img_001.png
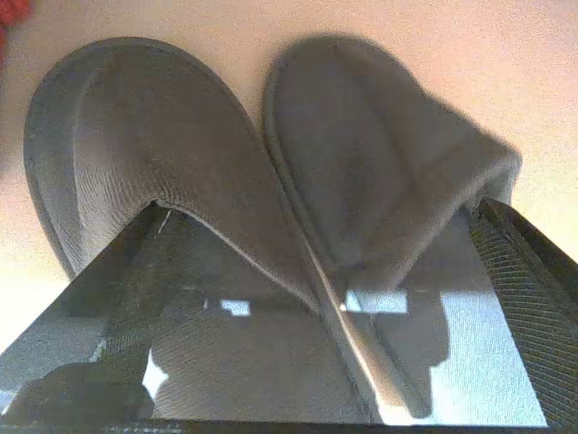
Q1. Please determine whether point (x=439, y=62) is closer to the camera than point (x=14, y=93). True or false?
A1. false

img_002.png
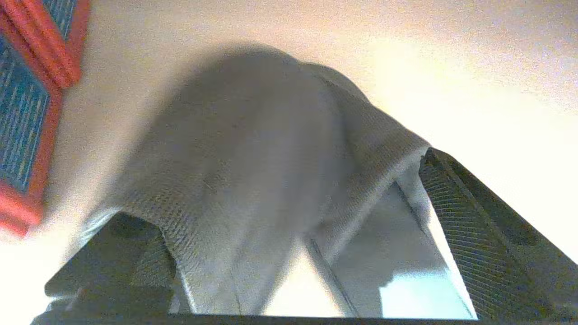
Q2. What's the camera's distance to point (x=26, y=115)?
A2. about 17.4 centimeters

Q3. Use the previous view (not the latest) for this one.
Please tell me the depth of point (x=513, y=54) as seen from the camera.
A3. about 30.4 centimeters

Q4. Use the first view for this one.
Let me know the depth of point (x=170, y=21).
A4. about 25.2 centimeters

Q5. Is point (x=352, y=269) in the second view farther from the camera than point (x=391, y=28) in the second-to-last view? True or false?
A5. false

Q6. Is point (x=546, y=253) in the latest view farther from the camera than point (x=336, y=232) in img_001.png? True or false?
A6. false

